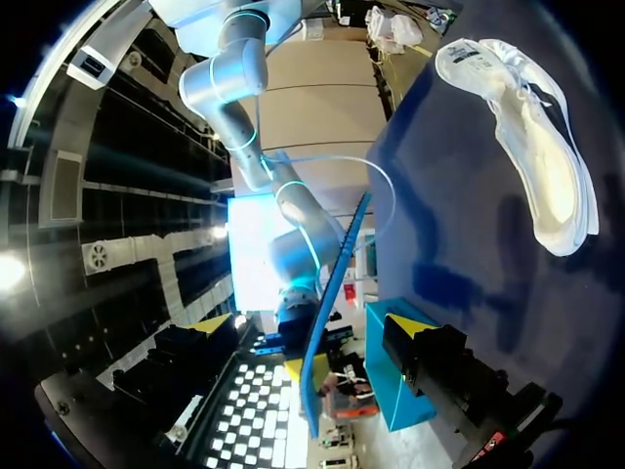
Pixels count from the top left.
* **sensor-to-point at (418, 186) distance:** 0.51m
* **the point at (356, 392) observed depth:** 1.71m
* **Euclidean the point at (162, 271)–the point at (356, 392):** 5.23m
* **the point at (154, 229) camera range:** 4.14m
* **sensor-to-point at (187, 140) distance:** 4.75m
